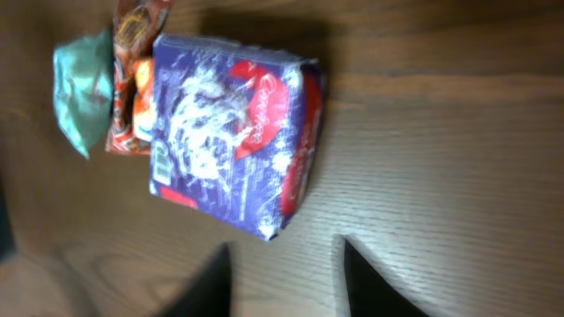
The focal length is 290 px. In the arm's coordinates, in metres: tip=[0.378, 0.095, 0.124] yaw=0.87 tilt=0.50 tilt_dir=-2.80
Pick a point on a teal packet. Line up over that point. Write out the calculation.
Teal packet: at (83, 58)
Spot straight below the gripper: (357, 174)
Offset right in the image ≈ -0.234 m
Offset up in the image ≈ 0.092 m
Image right, in the arm's axes = (cos(yaw), sin(yaw)) = (cos(0.87), sin(0.87)) = (0.645, 0.764)
Image up, in the arm's axes = (-sin(yaw), cos(yaw)) = (-0.764, 0.645)
Move = offset right × image right + offset up × image up = -0.234 × (0.645, 0.764) + 0.092 × (-0.764, 0.645) = (-0.221, -0.119) m
New position = tip + move = (0.378, 0.095) + (-0.221, -0.119) = (0.157, -0.024) m
Distance to move = √((-0.221)² + (-0.119)²) = 0.251 m
Lined up to begin with (within 0.02 m)? 0.251 ≥ 0.02, so no
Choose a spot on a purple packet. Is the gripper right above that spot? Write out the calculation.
Purple packet: at (238, 92)
Spot straight below the gripper: (357, 174)
Offset right in the image ≈ -0.062 m
Offset up in the image ≈ 0.059 m
Image right, in the arm's axes = (cos(yaw), sin(yaw)) = (cos(0.87), sin(0.87)) = (0.645, 0.764)
Image up, in the arm's axes = (-sin(yaw), cos(yaw)) = (-0.764, 0.645)
Move = offset right × image right + offset up × image up = -0.062 × (0.645, 0.764) + 0.059 × (-0.764, 0.645) = (-0.085, -0.009) m
New position = tip + move = (0.378, 0.095) + (-0.085, -0.009) = (0.293, 0.086) m
Distance to move = √((-0.085)² + (-0.009)²) = 0.085 m
Lined up (within 0.02 m)? 0.085 ≥ 0.02, so no
